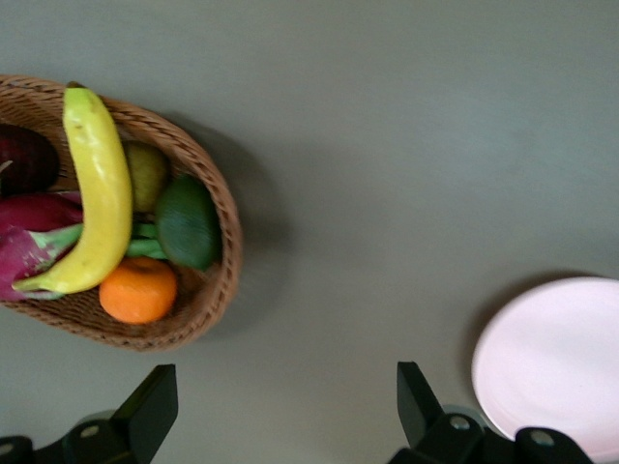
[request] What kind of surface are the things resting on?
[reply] They are on a plain, smooth grey surface.
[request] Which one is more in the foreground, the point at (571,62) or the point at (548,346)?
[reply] the point at (571,62)
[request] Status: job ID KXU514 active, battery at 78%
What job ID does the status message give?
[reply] KXU514
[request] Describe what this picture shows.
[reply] A wicker basket of fruit, including a banana and a round orange fruit, sits on a grey surface with a pale pink plate to the right and black gripper fingers at the bottom edge.
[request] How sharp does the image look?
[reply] Slightly soft and blurry
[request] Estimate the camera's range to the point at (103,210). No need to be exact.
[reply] about 0.33 m
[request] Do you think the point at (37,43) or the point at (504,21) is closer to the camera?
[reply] the point at (504,21)
